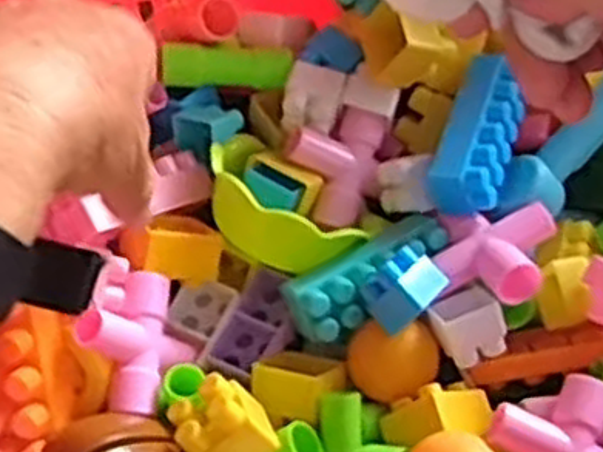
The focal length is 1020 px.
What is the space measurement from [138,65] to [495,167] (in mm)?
152

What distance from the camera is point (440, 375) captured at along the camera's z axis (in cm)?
40.5

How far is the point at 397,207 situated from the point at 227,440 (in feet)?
0.43

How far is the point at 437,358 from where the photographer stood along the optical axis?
0.40 meters

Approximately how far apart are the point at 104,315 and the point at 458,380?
0.14m

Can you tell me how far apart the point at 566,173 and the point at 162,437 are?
7.83 inches

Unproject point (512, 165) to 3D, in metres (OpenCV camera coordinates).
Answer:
(0.089, -0.025, 0.433)

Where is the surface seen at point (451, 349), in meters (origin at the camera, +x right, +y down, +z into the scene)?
(0.059, 0.049, 0.402)

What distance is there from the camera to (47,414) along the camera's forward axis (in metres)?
0.38

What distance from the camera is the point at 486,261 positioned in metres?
0.40

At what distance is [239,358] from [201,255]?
0.05 m

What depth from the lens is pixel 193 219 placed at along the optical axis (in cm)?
43.6

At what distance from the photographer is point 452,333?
400 millimetres

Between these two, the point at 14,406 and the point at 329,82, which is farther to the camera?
the point at 329,82

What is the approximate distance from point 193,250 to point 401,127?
0.365ft

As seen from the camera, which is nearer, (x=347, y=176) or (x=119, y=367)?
(x=119, y=367)

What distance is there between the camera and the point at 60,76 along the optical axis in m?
0.30

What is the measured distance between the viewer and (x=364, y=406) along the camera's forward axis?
40.5cm

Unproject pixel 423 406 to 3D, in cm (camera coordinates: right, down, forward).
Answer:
(4.6, 6.9, 38.3)

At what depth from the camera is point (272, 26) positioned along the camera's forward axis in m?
0.47
